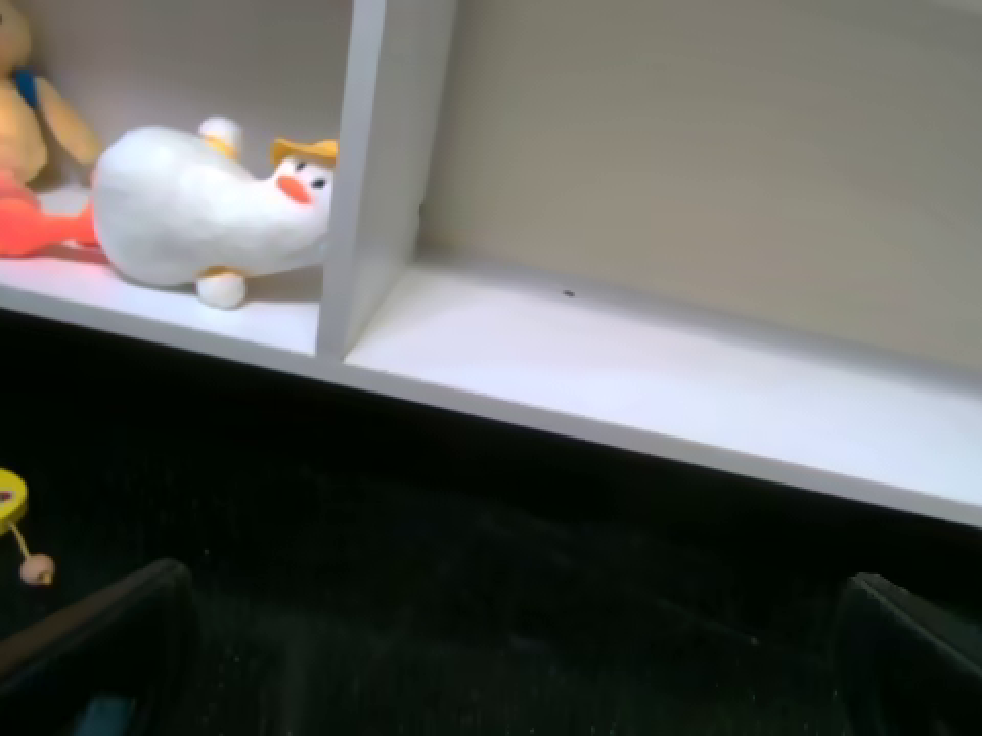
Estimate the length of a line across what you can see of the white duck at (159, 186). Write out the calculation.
Physical span ≈ 7.4 cm
Endpoints: (140, 281), (171, 128)
Apparent span = √((171 - 140)² + (281 - 128)²) = 156 px
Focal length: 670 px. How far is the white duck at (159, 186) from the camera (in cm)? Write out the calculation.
Distance from the camera = focal length · physical span / apparent span = 670 · 7.4 / 156 = 31.8 cm
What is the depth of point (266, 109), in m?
0.431
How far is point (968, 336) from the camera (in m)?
0.484
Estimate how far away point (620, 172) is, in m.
0.448
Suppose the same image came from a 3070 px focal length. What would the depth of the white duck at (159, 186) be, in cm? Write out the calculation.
Distance from the camera = focal length · physical span / apparent span = 3070 · 7.4 / 156 = 145.6 cm
